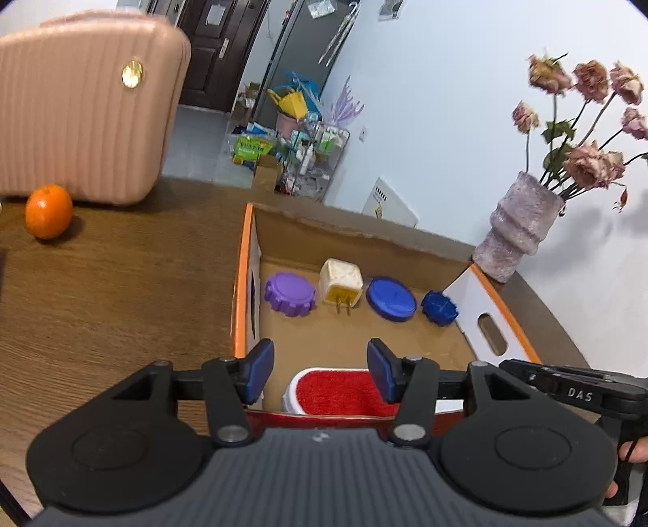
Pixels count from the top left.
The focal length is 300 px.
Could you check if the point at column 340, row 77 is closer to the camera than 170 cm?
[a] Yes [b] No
b
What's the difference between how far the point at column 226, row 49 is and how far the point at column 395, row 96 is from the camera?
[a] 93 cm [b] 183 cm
b
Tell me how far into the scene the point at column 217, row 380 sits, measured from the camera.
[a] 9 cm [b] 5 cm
a
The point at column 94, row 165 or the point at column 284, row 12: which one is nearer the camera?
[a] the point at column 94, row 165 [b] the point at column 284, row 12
a
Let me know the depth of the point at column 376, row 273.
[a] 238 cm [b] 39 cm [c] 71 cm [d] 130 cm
b
